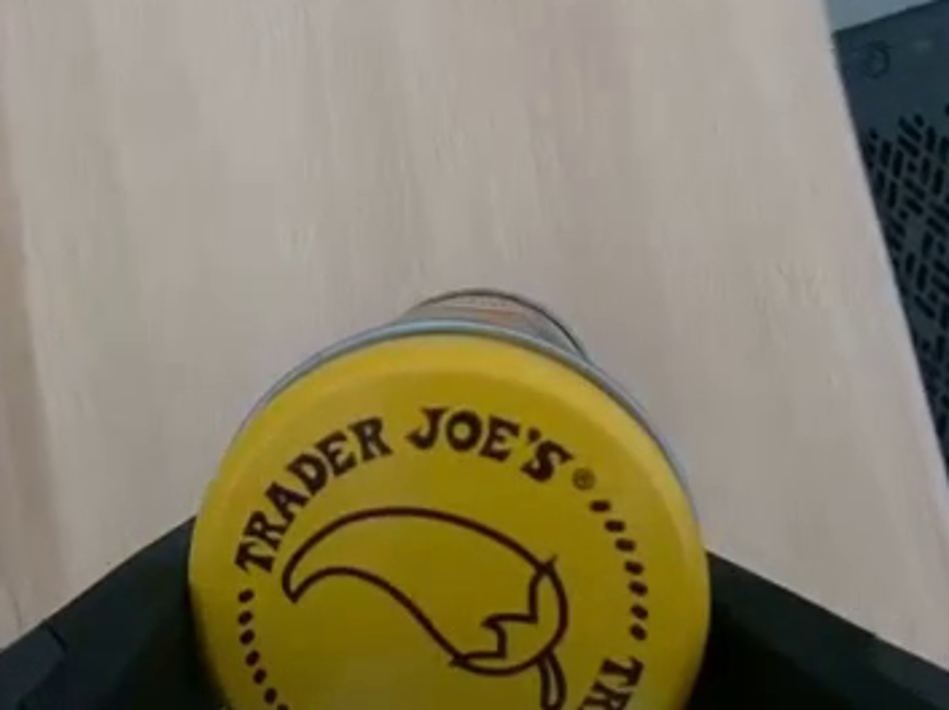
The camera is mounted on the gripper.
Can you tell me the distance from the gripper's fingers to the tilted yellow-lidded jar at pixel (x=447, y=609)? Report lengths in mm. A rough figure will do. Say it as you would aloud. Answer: Thirty-one millimetres.
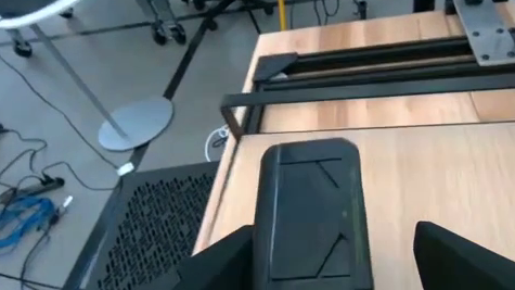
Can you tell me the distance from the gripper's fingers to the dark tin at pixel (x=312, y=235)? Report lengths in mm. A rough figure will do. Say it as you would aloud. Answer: Twenty-four millimetres.
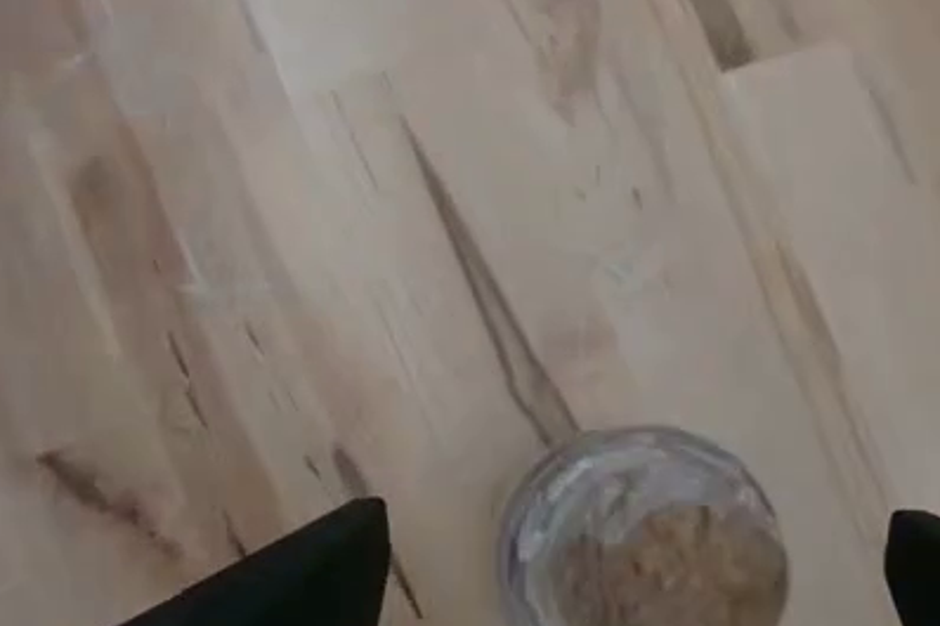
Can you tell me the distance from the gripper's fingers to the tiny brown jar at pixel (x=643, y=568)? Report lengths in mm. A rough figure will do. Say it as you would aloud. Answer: Thirteen millimetres.
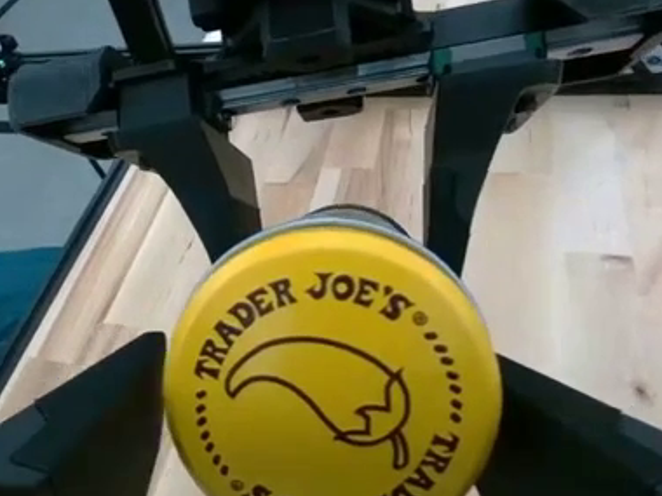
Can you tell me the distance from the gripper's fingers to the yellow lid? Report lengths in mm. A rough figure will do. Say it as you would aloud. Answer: Thirty-two millimetres.
